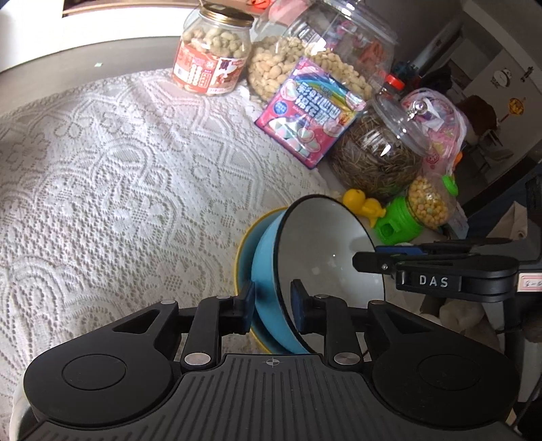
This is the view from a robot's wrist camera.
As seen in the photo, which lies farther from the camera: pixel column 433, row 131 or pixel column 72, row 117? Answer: pixel column 433, row 131
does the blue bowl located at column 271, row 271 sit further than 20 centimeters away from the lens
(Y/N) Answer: N
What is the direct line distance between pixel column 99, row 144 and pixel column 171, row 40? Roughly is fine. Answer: 147 centimeters
